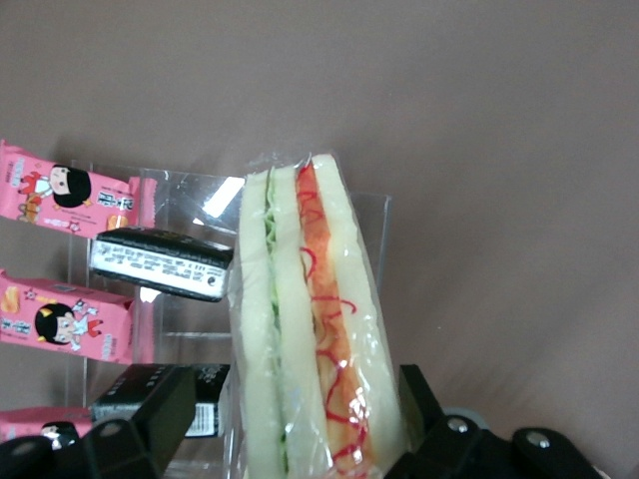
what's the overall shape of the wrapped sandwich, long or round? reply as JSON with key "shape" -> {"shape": "long"}
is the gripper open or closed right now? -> The gripper is open, with its two jaws apart.
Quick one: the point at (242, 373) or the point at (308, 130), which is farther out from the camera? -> The point at (308, 130).
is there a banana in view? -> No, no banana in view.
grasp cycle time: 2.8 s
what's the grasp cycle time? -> The grasp cycle time is 2.8 s.
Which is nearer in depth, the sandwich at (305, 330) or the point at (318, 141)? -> The sandwich at (305, 330).
